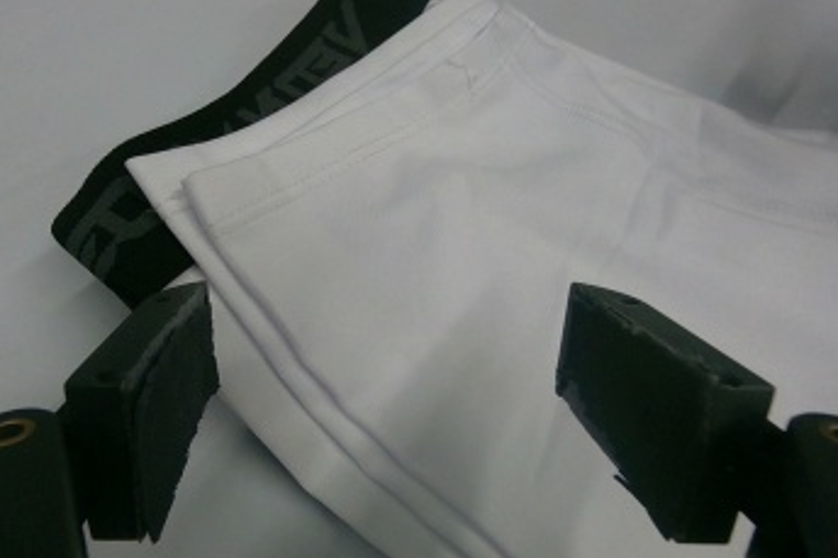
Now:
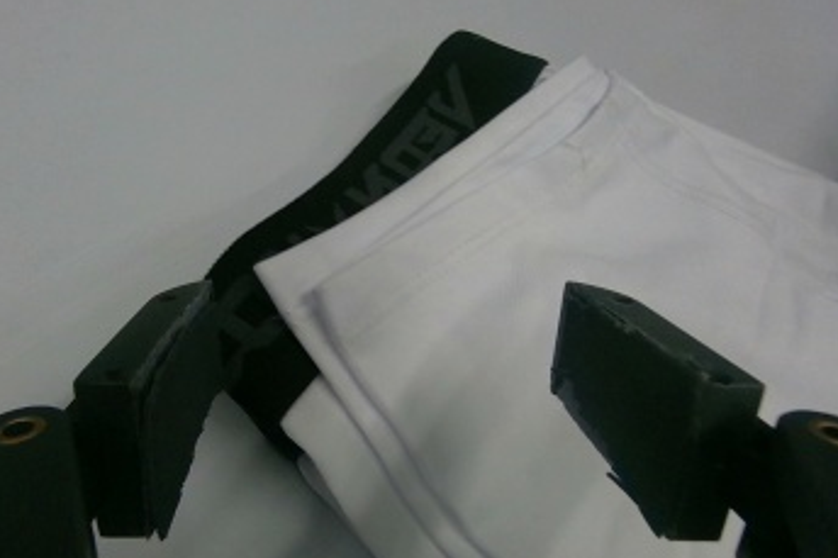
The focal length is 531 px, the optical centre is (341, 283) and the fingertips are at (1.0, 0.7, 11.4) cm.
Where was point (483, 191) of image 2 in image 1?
[371, 106]
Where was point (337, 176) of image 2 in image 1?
[230, 98]
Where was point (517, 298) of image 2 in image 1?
[401, 201]
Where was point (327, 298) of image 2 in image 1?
[199, 190]
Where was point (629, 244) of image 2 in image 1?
[518, 158]
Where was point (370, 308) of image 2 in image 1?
[247, 204]
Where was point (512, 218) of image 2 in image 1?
[399, 131]
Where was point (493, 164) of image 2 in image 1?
[381, 82]
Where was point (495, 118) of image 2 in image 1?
[385, 42]
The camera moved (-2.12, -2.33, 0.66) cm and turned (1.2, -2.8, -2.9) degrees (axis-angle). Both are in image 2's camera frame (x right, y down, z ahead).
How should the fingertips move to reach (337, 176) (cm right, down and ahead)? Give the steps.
Same point in image 1: (230, 98)
Lens distortion: small
Without the rotation = (230, 98) rotated by (-1.2, 2.8, 2.9) degrees = (267, 107)
Shift in x = 267 - 337 = -70 px
Pixels from centre = 267 - 341 = -74 px
Depth = (focal length · move right - pixels from centre · move ahead) / shift = (531 · (-2.12) - (-74) · 0.66) / (-70) = (-1125.72 - (-48.84)) / (-70) = -1076.88 / (-70) = 15.4 cm
Right of the camera = (x - centre x) · depth / focal length = (337 - 341) · 15.4 / 531 = -0.1 cm
Down from the camera = (y - centre y) · depth / focal length = (176 - 283) · 15.4 / 531 = -3.1 cm
From the fingertips = (right, down, depth) - fingertips = (-0.1, -3.1, 15.4) - (1.0, 0.7, 11.4) = (-1.1, -3.8, 4.0) cm
Is that point where the fingertips would close? no
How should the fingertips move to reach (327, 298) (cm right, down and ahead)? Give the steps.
Same point in image 1: (199, 190)
Lens distortion: small
Without the rotation = (199, 190) rotated by (-1.2, 2.8, 2.9) degrees = (231, 196)
Shift in y = 196 - 298 = -102 px
Pixels from centre = 196 - 283 = -87 px
Depth = (focal length · move down - pixels from centre · move ahead) / shift = (531 · (-2.33) - (-87) · 0.66) / (-102) = (-1237.23 - (-57.42)) / (-102) = -1179.81 / (-102) = 11.6 cm
Right of the camera = (x - centre x) · depth / focal length = (327 - 341) · 11.6 / 531 = -0.3 cm
Down from the camera = (y - centre y) · depth / focal length = (298 - 283) · 11.6 / 531 = 0.3 cm
From the fingertips = (right, down, depth) - fingertips = (-0.3, 0.3, 11.6) - (1.0, 0.7, 11.4) = (-1.3, -0.4, 0.2) cm
Is that point where the fingertips would close? yes
